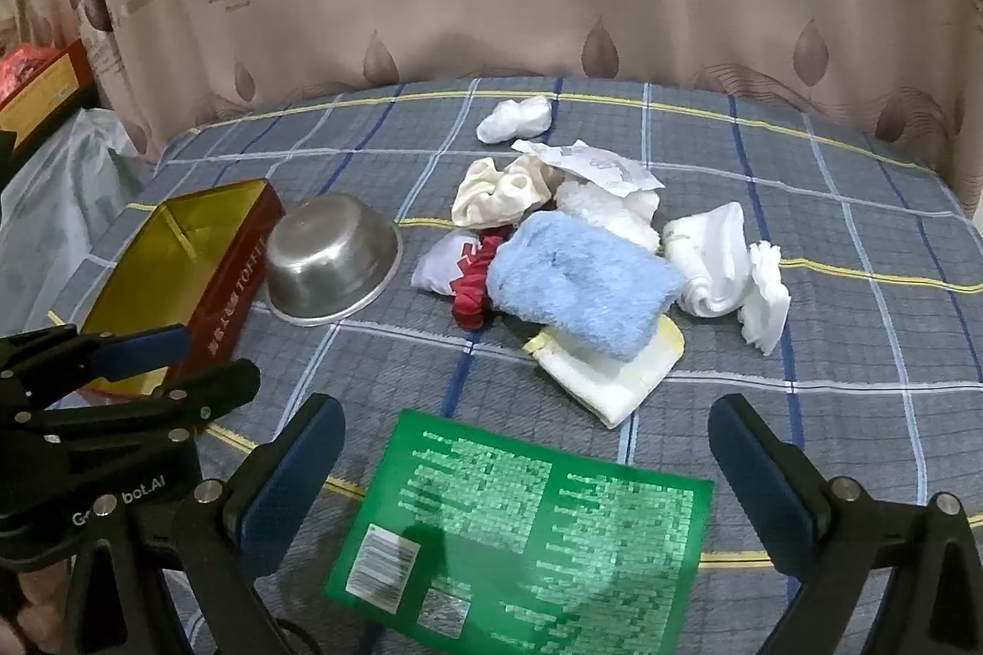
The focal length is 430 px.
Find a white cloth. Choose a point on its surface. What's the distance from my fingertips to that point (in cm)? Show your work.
Where the fingertips would meet: pixel (530, 390), depth ~ 12.9 cm
White cloth: pixel (530, 116), depth ~ 41.5 cm
Ahead = object depth - fingertip depth = 41.5 - 12.9 = 28.6 cm
Right of the fingertips ~ 0.3 cm
Down from the fingertips ~ -19.1 cm
Distance = sqrt(ahead**2 + right**2 + down**2) = sqrt(28.6**2 + 0.3**2 + (-19.1)**2) = 34.4 cm
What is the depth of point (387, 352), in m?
0.266
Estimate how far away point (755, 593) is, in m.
0.151
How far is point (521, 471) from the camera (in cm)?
15.4
